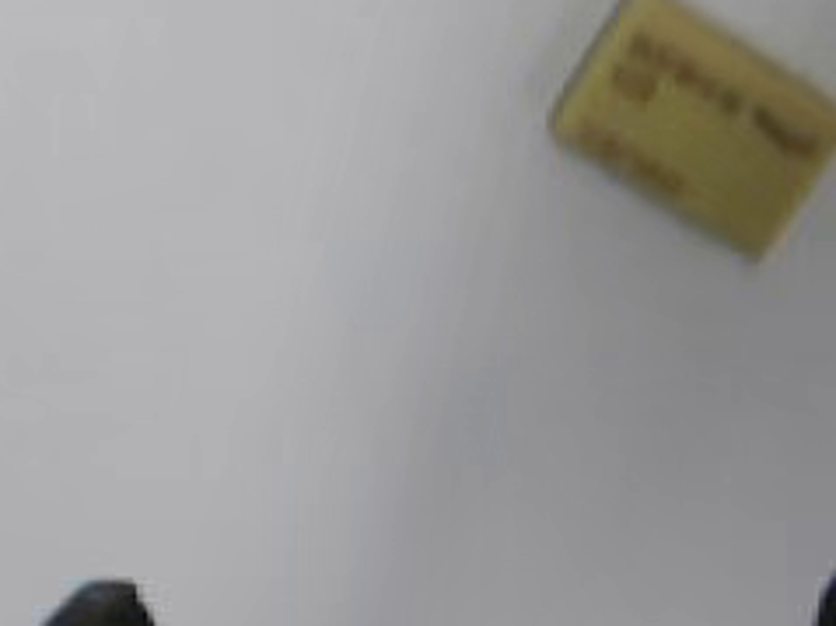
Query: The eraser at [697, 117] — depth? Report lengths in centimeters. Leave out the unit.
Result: 21.1
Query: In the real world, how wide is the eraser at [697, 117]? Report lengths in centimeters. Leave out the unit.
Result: 2.2
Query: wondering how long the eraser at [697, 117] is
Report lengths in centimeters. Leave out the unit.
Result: 3.3
